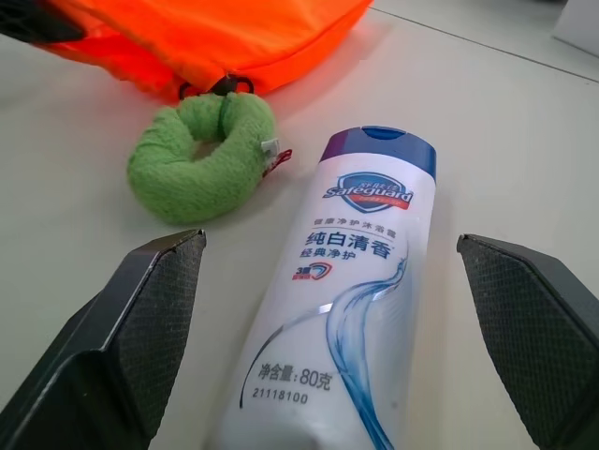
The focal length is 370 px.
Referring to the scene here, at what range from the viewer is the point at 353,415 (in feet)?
0.267

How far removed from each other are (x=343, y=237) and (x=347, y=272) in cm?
1.3

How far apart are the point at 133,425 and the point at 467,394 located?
3.50 inches

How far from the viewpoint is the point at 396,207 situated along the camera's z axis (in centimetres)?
12.1

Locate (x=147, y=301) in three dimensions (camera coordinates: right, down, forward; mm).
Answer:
(-27, 14, 67)

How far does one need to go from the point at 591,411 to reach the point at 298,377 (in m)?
0.054

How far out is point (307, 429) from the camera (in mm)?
78

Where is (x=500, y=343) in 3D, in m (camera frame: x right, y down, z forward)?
(0.045, 0.026, 0.080)

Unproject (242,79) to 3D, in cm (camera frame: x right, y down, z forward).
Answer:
(-2.7, -7.7, 19.5)

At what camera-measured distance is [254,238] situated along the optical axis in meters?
0.147

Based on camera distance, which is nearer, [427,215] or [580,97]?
[427,215]

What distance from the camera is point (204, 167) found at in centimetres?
14.8

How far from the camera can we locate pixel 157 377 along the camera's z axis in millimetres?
69

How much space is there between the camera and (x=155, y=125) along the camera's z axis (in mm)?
154

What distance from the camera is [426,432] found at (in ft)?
0.326

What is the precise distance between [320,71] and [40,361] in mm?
230

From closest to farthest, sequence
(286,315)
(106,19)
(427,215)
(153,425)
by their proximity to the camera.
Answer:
(153,425) → (286,315) → (427,215) → (106,19)

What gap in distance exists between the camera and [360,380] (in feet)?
0.281

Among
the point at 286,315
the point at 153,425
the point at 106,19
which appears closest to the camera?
the point at 153,425

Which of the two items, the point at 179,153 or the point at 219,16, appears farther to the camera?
the point at 219,16

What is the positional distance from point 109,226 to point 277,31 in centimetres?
14.7

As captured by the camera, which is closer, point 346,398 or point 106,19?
point 346,398

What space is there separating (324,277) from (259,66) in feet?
0.468
